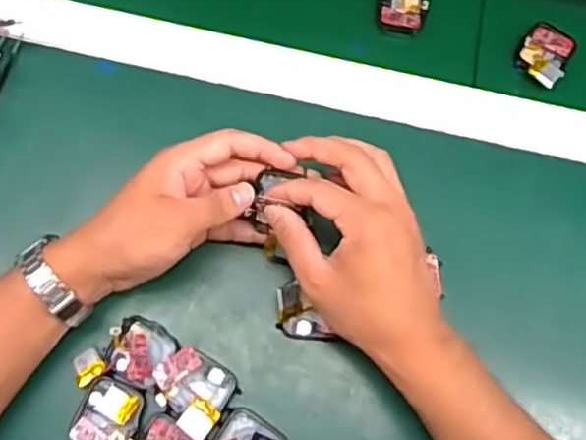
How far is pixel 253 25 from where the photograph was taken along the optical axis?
566 mm

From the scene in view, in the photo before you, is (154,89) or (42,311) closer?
(42,311)

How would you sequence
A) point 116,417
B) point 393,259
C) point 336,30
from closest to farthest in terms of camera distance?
point 393,259, point 116,417, point 336,30

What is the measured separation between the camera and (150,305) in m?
0.470

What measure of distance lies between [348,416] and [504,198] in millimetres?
184

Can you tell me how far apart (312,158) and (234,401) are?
0.163 metres

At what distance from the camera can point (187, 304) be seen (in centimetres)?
47.2

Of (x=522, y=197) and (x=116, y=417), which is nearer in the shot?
(x=116, y=417)

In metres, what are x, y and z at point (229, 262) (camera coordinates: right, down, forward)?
(-0.043, 0.028, 0.478)

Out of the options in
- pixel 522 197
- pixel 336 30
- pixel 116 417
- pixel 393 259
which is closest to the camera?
pixel 393 259

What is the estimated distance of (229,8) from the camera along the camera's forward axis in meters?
0.562

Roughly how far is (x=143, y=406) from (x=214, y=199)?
0.138m

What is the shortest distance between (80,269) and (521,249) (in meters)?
0.293

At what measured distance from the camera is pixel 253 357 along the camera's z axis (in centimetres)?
46.5

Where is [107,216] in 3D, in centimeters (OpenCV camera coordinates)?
(-11.2, -0.3, 42.2)

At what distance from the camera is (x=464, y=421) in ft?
1.307

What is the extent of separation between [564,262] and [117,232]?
0.985ft

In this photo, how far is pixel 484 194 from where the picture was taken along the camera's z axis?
1.630 ft

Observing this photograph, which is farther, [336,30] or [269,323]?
[336,30]

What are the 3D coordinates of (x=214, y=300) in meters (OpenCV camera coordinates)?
(-0.053, 0.053, 0.473)

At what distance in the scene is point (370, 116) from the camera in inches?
20.39

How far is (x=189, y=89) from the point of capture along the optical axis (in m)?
0.515

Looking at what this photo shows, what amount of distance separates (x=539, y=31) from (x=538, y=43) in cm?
1.1
